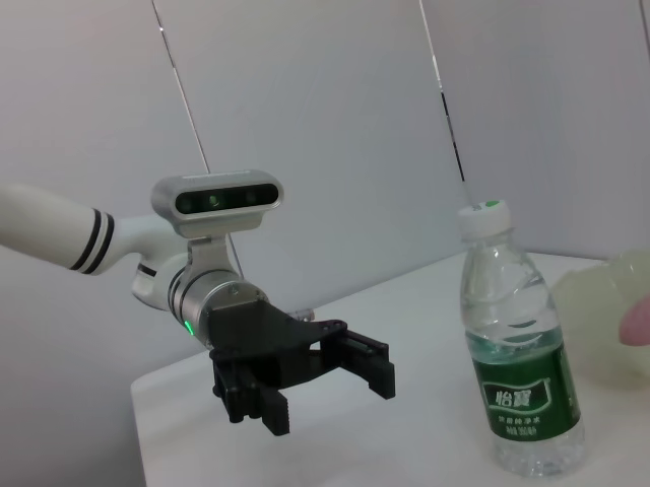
What's the depth to the point at (x=381, y=184)? Reply in plain English.
99.5 centimetres from the camera.

Length of the straight line joining the point at (x=488, y=266) and the point at (x=230, y=284)? Reply in plain English.
About 20.1 centimetres apart.

camera to the point at (x=621, y=196) distance pls
Reply in plain English.
74.0 centimetres, roughly.

